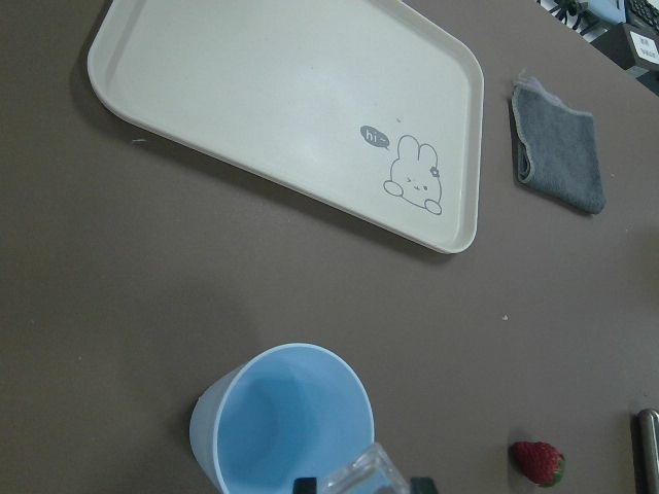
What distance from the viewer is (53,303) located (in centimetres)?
24.6

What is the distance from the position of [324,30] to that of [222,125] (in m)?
0.136

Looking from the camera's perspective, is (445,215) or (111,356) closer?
(111,356)

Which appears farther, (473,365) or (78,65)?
(473,365)

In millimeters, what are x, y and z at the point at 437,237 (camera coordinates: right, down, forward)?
(87, -10, 390)

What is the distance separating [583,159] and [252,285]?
40.7 cm

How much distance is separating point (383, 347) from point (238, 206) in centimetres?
14.1

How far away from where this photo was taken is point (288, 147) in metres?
0.343

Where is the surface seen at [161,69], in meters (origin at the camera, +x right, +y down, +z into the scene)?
(-0.109, -0.117, 0.310)

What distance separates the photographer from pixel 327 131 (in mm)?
365

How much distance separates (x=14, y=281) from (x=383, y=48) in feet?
1.095

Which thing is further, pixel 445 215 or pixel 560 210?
pixel 560 210

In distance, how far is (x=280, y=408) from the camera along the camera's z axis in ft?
0.910

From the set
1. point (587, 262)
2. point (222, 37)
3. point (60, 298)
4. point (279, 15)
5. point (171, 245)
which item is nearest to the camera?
point (60, 298)

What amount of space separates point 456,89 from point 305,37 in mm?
161

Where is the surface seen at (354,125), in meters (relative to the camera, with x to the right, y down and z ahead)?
(0.020, -0.099, 0.379)

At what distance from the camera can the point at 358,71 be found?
0.398 m

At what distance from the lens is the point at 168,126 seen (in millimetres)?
301

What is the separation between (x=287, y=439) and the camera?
0.893ft

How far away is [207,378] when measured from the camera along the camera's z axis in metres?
0.274

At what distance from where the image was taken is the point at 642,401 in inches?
18.56

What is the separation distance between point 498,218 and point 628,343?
20.0 centimetres

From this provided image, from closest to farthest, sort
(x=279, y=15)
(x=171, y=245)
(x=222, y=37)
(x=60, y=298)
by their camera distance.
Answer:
(x=60, y=298) → (x=171, y=245) → (x=222, y=37) → (x=279, y=15)
